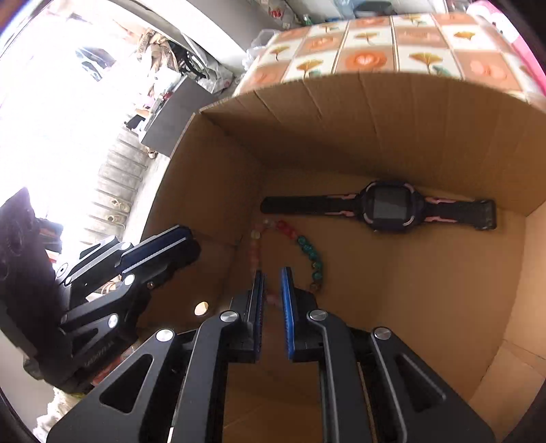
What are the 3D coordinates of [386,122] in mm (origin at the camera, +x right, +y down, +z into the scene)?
(74, -66, 108)

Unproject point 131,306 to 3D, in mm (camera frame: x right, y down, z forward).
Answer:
(-72, 42, 84)

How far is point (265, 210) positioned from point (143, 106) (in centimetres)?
158.7

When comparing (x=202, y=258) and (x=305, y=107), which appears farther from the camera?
(x=202, y=258)

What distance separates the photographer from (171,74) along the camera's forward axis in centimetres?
112.0

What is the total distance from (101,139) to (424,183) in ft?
8.574

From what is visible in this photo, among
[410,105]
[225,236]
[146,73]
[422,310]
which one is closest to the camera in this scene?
[410,105]

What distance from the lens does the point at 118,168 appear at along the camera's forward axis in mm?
1850

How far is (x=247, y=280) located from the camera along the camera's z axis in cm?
22.0

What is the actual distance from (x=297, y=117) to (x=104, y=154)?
8.184ft

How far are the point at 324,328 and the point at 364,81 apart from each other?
0.415ft

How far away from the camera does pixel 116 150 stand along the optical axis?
176.5 centimetres

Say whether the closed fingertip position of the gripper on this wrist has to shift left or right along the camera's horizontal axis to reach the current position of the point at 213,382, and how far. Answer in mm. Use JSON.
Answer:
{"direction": "left", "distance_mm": 18}

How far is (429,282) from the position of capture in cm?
12.5

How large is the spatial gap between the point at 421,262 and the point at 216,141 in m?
0.214

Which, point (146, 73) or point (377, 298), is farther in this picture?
point (146, 73)

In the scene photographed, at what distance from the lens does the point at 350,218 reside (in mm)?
177

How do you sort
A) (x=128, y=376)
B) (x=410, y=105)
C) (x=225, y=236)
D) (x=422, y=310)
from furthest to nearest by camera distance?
(x=225, y=236), (x=422, y=310), (x=410, y=105), (x=128, y=376)

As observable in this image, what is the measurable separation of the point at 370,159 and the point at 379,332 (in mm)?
138

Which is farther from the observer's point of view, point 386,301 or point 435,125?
point 386,301

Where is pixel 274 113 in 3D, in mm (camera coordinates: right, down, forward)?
(3, -89, 150)

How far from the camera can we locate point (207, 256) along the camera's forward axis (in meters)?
0.206

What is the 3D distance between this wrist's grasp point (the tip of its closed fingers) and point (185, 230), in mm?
66

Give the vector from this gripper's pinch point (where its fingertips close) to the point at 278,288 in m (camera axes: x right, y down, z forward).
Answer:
(0.006, 0.025, 0.067)

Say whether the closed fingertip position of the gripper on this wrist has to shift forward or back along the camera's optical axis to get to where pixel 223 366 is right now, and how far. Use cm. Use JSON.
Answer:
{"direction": "back", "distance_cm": 7.3}

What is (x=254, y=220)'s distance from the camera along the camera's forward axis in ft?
0.782

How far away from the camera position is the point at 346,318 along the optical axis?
0.155m
